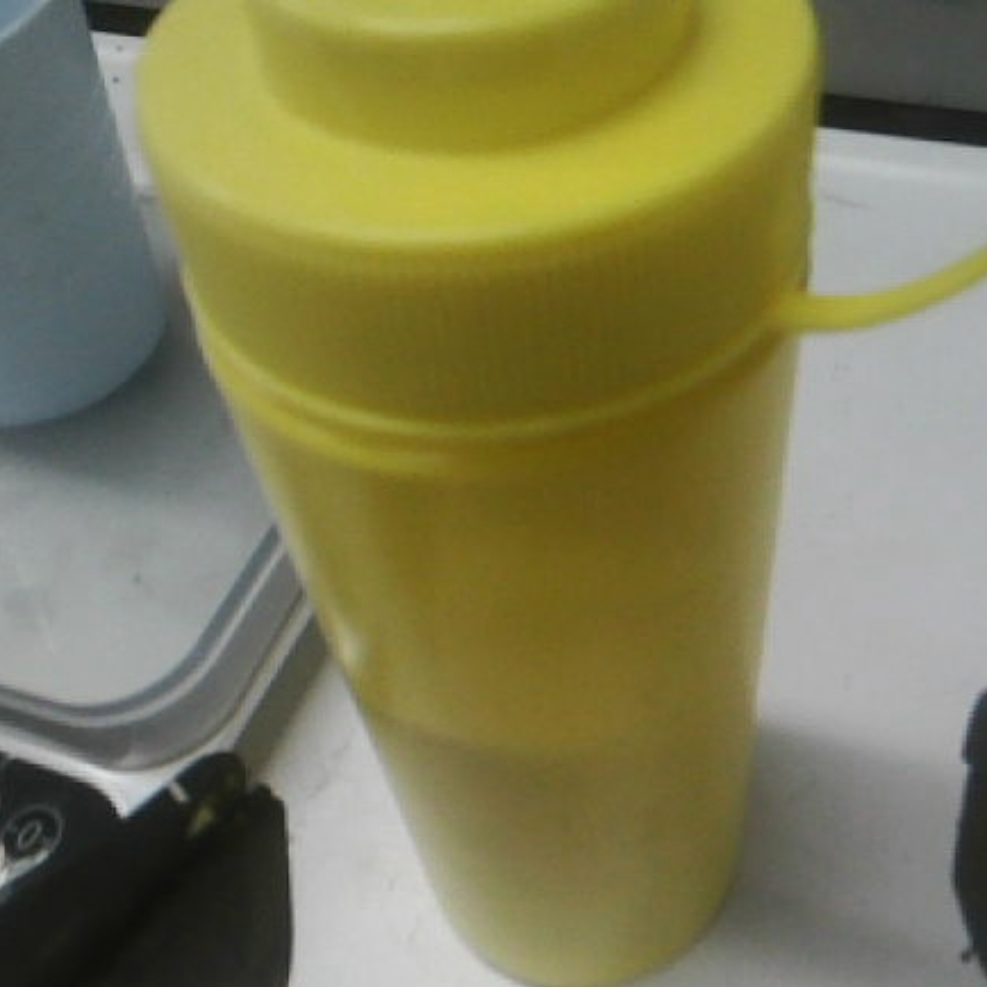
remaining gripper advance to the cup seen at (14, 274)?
4.7 in
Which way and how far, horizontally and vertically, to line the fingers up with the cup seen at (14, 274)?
left by 4.5 in / up by 1.5 in
